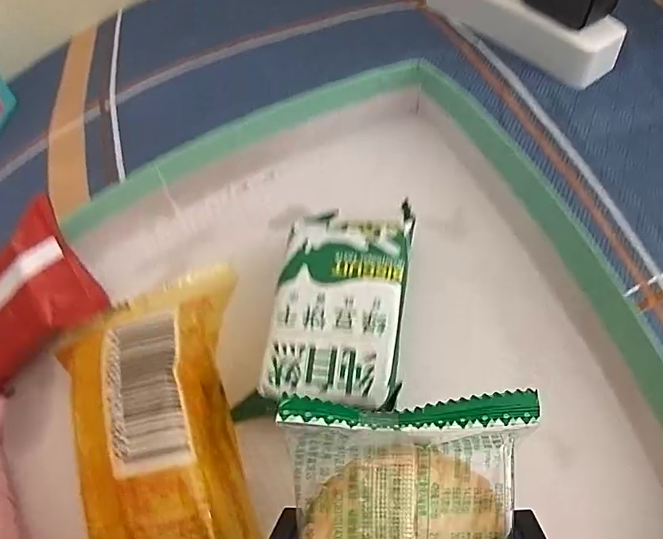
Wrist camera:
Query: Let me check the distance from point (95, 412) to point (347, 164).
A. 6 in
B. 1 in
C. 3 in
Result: A
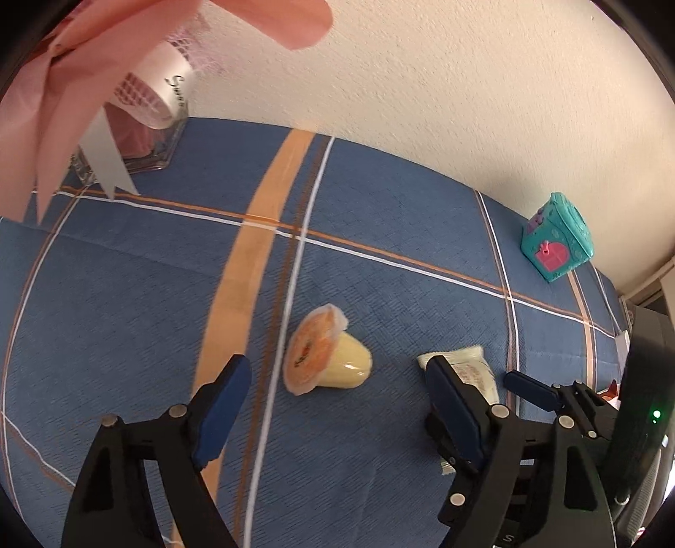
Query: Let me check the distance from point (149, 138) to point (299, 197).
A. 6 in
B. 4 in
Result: A
